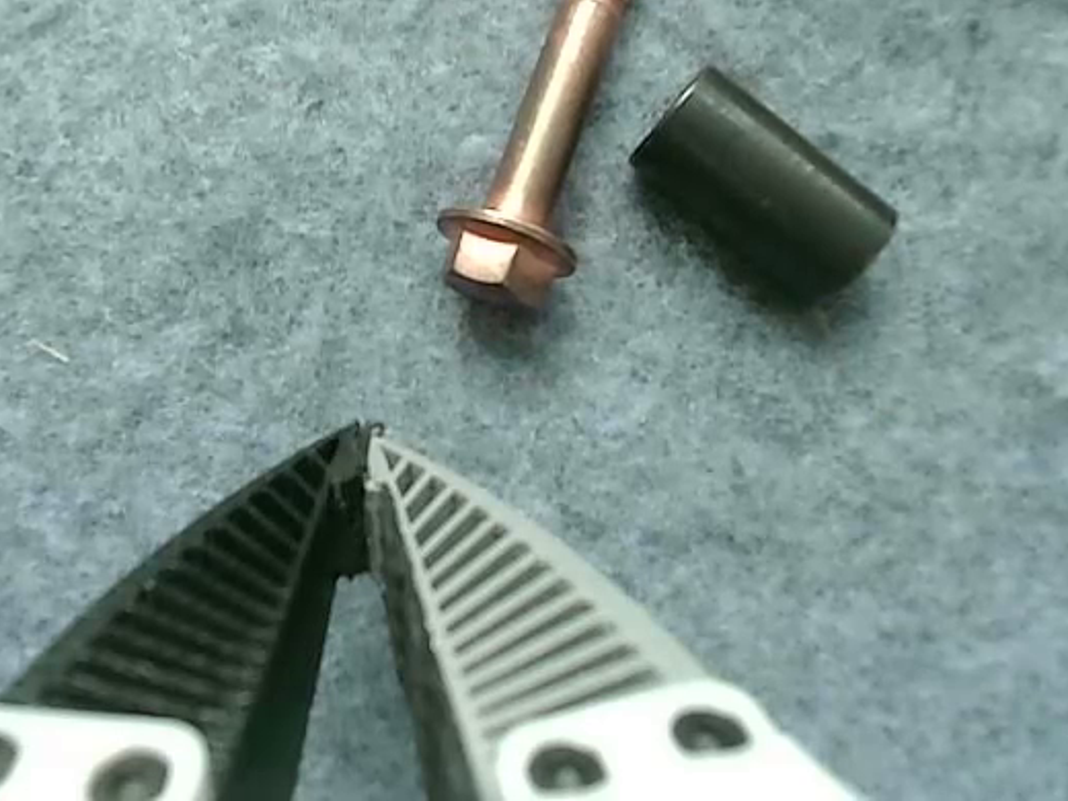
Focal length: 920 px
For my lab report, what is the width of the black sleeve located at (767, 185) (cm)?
1.8 centimeters
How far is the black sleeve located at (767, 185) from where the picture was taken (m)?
0.127 meters
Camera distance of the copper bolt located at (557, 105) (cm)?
13.4 centimeters
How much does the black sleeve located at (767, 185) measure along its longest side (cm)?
3.4 centimeters
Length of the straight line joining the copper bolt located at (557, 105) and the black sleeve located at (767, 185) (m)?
0.031 meters
